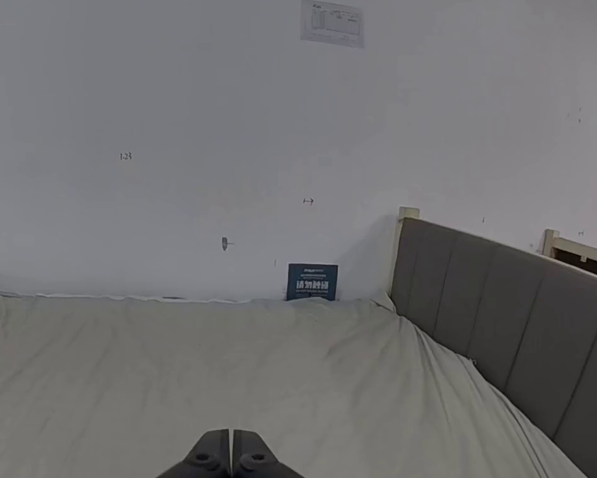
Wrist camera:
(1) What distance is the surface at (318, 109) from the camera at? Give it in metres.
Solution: The camera is separated from the surface at (318, 109) by 1.174 m.
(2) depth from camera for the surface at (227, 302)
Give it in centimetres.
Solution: From the lens, the surface at (227, 302) is about 112.6 cm away.
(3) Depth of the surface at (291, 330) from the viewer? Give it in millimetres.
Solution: The surface at (291, 330) appears at a camera distance of 924 mm.
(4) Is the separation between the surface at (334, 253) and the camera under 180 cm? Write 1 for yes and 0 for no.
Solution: 1
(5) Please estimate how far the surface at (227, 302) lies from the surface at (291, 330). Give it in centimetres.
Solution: The 3D distance between the surface at (227, 302) and the surface at (291, 330) comes to 29.5 cm.
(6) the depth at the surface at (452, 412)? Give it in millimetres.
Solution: In this image, the depth of the surface at (452, 412) is roughly 568 mm.
